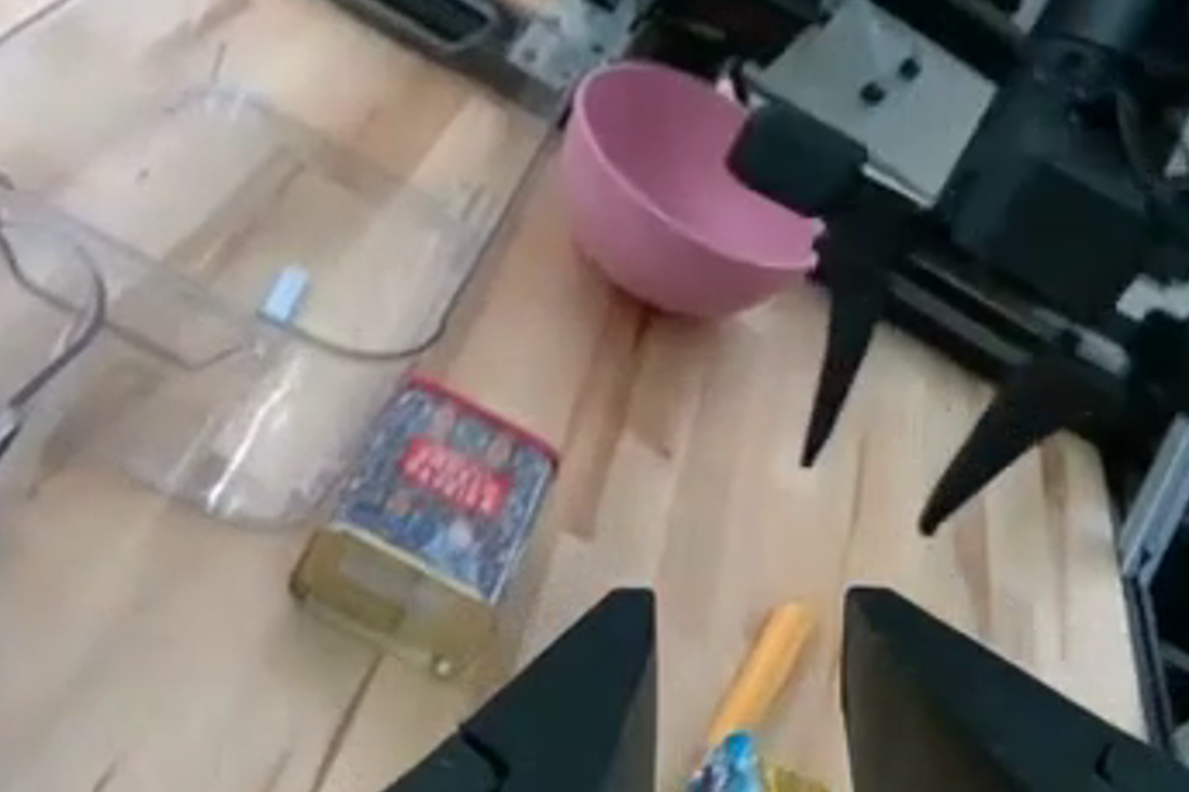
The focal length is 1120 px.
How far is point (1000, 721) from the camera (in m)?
0.08
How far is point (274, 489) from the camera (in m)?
0.39
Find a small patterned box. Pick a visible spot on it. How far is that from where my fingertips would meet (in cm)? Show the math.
Where the fingertips would meet: pixel (760, 632), depth ≈ 11.0 cm
Small patterned box: pixel (413, 562), depth ≈ 35.4 cm
Ahead = object depth - fingertip depth = 35.4 - 11.0 = 24.4 cm
Right of the fingertips ≈ -8.7 cm
Down from the fingertips ≈ 2.1 cm
Total distance = √(ahead² + right² + down²) = √(24.4² + (-8.7)² + 2.1²) = 26.0 cm
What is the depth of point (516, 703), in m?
0.08
